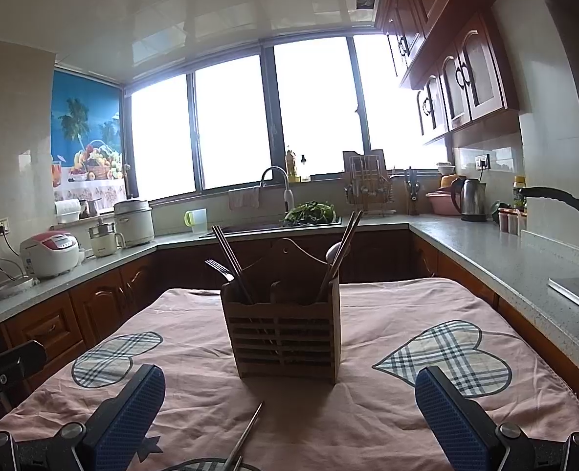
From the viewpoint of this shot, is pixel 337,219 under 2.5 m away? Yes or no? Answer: yes
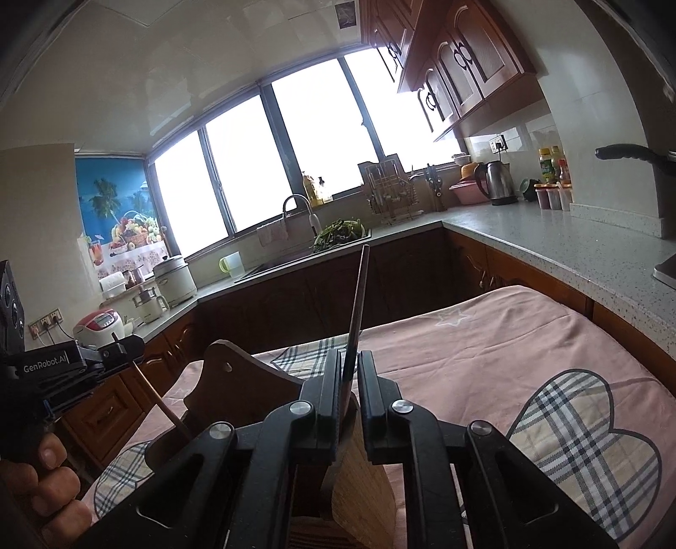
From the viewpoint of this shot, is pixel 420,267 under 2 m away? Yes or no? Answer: yes
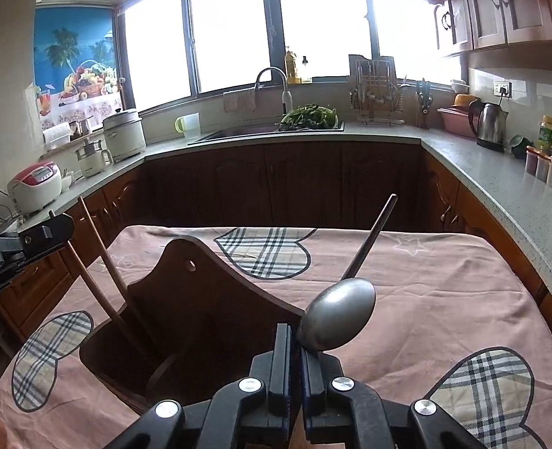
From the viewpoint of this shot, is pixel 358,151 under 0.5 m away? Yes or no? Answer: no
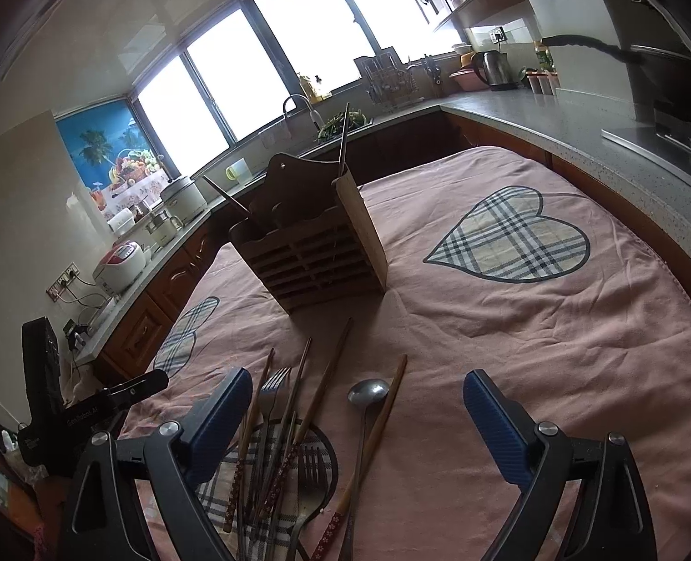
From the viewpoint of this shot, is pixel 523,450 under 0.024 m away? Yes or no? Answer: no
